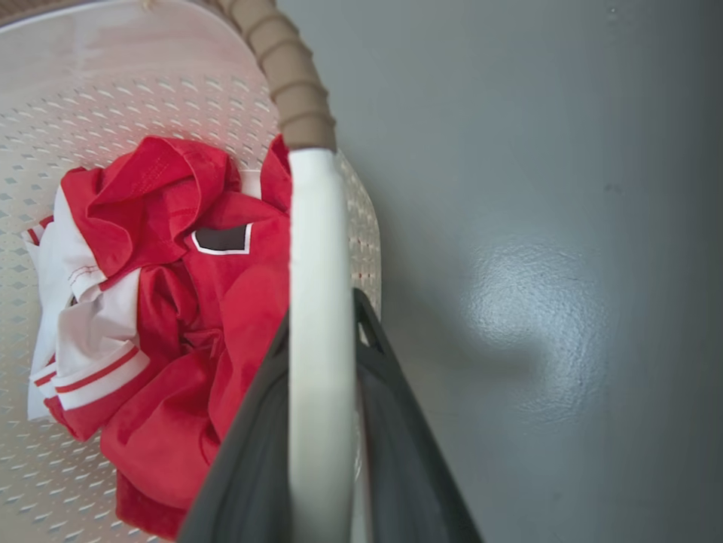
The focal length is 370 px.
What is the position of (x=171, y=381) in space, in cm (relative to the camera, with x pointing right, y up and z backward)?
(-9.1, -5.3, -16.8)

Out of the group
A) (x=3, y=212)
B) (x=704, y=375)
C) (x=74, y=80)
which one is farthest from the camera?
(x=3, y=212)

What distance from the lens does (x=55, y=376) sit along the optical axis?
6.09 inches

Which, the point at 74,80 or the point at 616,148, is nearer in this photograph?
the point at 74,80

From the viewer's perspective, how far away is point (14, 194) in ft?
0.647

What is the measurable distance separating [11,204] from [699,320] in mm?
363

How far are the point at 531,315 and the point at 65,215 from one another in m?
0.254

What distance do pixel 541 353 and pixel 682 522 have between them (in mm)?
88

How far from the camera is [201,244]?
0.581ft

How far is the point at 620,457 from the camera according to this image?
0.564ft

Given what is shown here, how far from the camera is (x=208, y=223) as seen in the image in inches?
7.21

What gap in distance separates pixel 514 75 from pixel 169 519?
273 mm

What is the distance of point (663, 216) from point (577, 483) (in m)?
0.123

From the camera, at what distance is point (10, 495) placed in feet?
0.562

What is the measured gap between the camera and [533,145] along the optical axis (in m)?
0.184

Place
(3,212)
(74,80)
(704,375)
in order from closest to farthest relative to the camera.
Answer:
1. (74,80)
2. (704,375)
3. (3,212)

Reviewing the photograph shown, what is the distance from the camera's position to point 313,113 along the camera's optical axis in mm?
67

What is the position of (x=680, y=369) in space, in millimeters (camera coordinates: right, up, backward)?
(133, -41, -166)

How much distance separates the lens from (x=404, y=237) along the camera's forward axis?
19.8cm

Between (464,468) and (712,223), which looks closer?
(712,223)

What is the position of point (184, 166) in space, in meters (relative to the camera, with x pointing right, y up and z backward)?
(-0.089, 0.053, -0.176)

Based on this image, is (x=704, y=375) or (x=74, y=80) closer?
(x=74, y=80)
